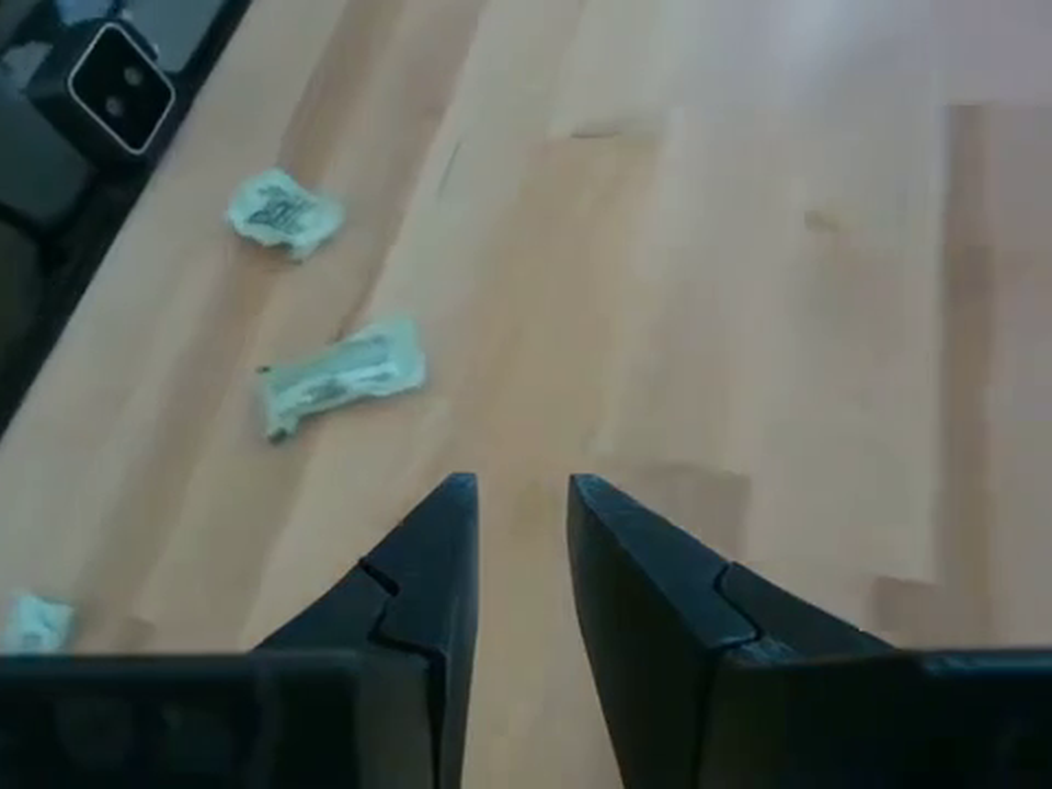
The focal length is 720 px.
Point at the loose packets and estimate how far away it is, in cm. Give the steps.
Position in the image: (340, 375)
Edges: (264, 406), (420, 346)
Apparent size = √((420 − 264)² + (406 − 346)²) = 167 px
Physical size ≈ 5.5 cm
Depth = focal length × physical size / apparent size = 720 × 5.5 / 167 = 23.7 cm
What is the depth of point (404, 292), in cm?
25.3
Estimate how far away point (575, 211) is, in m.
0.25
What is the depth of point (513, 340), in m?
0.23
